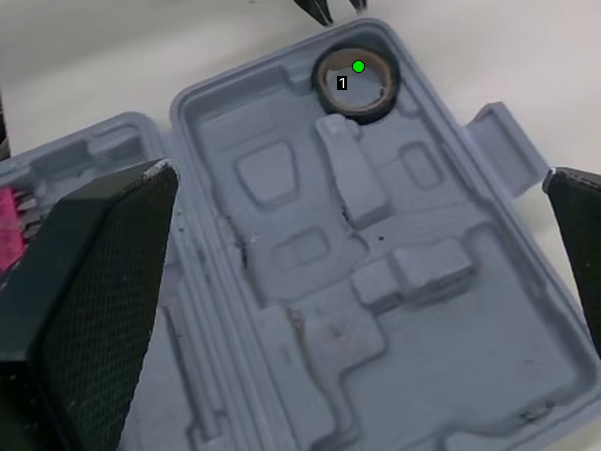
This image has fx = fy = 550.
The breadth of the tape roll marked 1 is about 4 cm.
